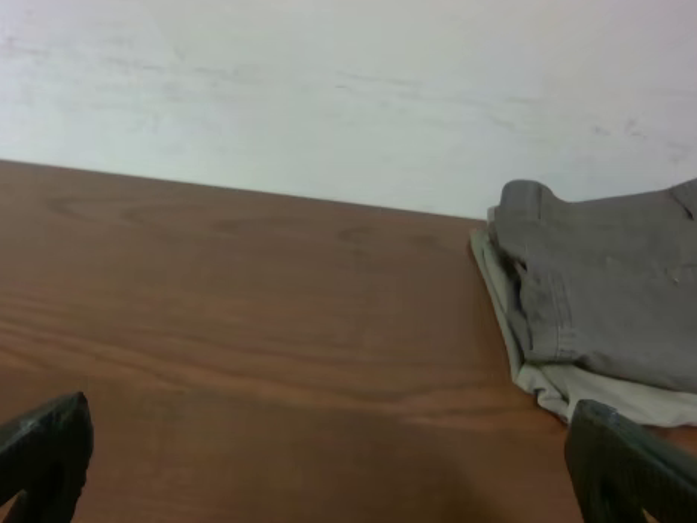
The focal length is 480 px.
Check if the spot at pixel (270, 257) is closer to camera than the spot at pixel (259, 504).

No.

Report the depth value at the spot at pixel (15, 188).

About 0.539 m.

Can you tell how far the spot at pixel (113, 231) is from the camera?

About 0.482 m.

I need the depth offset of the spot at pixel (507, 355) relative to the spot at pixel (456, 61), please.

About -0.136 m.

